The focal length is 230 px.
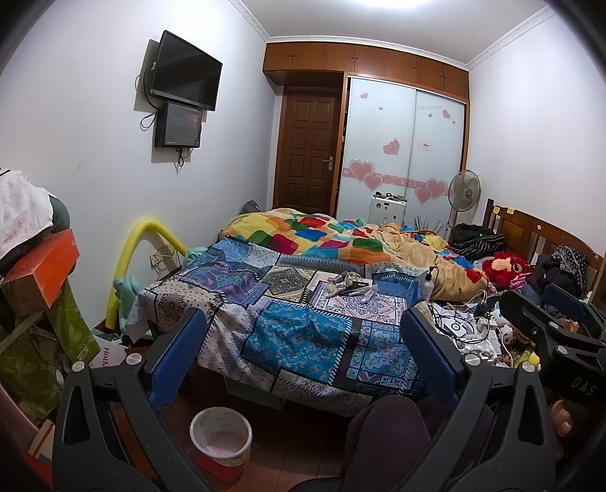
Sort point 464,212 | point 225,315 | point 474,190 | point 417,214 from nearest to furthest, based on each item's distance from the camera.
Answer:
point 225,315
point 474,190
point 464,212
point 417,214

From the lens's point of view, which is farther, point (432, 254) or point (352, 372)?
point (432, 254)

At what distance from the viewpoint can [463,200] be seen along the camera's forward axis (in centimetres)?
181.5

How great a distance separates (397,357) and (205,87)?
1.864 meters

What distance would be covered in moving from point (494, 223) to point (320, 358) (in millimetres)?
1850

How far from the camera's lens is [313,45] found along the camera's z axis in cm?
200.9

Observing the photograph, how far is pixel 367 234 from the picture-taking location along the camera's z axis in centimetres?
148.1

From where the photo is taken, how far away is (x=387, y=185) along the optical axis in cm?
243.2

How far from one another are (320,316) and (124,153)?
4.052 ft

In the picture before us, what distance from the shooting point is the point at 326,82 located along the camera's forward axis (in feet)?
8.072

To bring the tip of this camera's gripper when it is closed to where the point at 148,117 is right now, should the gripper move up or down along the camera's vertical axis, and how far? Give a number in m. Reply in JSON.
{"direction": "up", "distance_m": 0.766}

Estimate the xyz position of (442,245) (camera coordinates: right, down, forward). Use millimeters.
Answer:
(963, 9, 1413)

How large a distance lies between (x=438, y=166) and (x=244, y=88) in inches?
90.94

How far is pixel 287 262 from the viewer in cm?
104.9

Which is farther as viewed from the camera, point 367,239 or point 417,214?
point 417,214

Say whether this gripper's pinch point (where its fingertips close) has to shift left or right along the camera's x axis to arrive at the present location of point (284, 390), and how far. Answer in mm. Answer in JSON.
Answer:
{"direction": "left", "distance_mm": 51}

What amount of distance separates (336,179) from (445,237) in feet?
4.686

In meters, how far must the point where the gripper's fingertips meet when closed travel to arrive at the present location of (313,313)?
0.540

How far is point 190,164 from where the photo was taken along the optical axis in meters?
1.511

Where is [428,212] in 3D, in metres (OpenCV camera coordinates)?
(1.466, -0.371, 2.427)

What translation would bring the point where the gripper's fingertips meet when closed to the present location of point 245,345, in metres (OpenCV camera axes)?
(-0.153, 0.233, 0.429)

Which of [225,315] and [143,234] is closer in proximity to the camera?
[225,315]

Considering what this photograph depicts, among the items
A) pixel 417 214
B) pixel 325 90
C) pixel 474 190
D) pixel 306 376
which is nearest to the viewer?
pixel 306 376

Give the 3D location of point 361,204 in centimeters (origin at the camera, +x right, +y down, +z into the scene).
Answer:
(64.9, -44.4, 255.0)

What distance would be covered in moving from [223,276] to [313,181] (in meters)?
2.669

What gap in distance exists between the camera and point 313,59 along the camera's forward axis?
81.74 inches

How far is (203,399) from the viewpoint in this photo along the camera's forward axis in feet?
2.365
